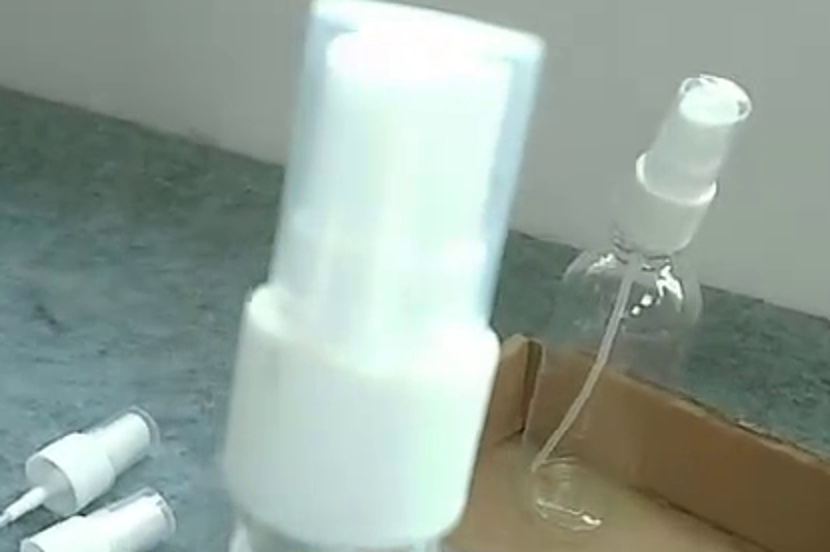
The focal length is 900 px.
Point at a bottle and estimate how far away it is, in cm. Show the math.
Position in the image: (631, 299)
Opposite edges: (563, 276), (697, 322)
Span in the image = √((697 - 563)² + (322 - 276)²) = 142 px
Physical span ≈ 4.1 cm
Distance from the camera = focal length · physical span / span in the image = 900 · 4.1 / 142 = 26.0 cm
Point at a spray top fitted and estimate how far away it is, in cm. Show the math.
Position in the image: (671, 197)
Opposite edges: (651, 148), (717, 181)
Span in the image = √((717 - 651)² + (181 - 148)²) = 74 px
Physical span ≈ 1.8 cm
Distance from the camera = focal length · physical span / span in the image = 900 · 1.8 / 74 = 21.9 cm
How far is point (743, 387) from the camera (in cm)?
37.7
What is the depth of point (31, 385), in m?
0.339
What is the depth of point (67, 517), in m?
0.285
